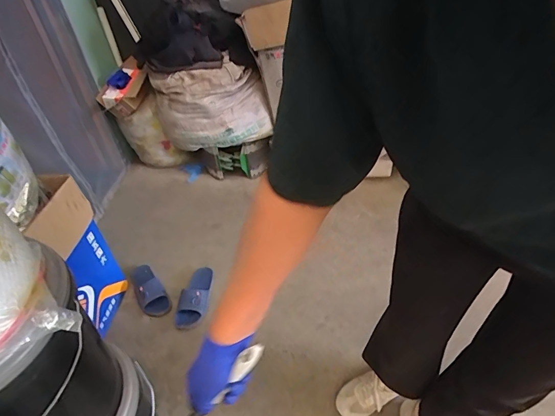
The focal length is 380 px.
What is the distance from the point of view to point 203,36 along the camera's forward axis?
148.4 cm

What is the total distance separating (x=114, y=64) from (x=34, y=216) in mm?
1117

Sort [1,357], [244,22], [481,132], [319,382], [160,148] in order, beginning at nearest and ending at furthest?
[481,132]
[1,357]
[319,382]
[244,22]
[160,148]

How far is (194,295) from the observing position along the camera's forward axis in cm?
132.1

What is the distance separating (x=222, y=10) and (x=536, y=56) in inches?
59.59

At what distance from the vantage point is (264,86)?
1663 millimetres

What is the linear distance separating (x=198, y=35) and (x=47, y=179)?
797mm

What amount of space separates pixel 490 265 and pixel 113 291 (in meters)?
1.198

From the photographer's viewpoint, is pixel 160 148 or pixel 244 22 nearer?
pixel 244 22

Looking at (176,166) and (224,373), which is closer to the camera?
(224,373)

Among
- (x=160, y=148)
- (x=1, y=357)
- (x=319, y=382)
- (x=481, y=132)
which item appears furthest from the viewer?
(x=160, y=148)

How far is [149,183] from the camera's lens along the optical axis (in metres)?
1.917

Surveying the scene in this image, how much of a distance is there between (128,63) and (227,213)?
0.800 meters

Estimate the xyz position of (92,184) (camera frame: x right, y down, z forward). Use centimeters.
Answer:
(-82.2, -10.3, 167.2)

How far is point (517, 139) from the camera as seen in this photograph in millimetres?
212

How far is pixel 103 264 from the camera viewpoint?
4.221 feet

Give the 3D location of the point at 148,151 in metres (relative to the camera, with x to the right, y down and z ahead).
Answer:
(-0.620, -0.275, 1.813)

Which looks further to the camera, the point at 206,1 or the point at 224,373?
the point at 206,1

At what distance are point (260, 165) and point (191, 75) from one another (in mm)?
516

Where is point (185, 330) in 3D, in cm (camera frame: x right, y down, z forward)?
(-30.7, 40.8, 125.2)

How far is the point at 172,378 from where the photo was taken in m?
1.138

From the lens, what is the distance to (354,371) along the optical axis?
119.0cm

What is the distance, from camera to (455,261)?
0.617m
